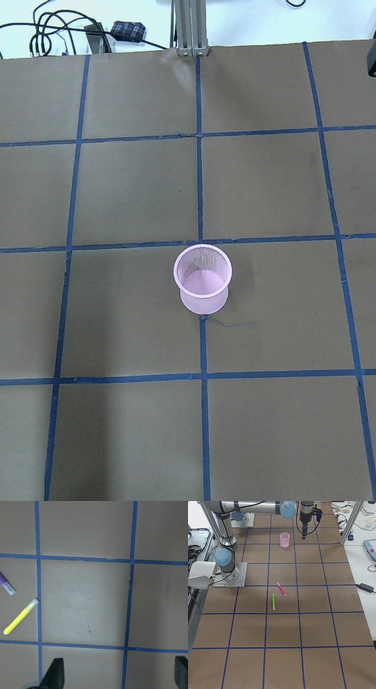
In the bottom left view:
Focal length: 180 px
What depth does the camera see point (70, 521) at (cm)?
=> 45.2 centimetres.
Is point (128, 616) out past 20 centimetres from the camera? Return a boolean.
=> True
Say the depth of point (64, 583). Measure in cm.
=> 48.2 centimetres.
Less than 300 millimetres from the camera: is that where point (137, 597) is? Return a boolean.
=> False
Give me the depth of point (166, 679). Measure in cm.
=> 50.7 centimetres.
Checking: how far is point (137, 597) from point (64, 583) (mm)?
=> 195 millimetres.
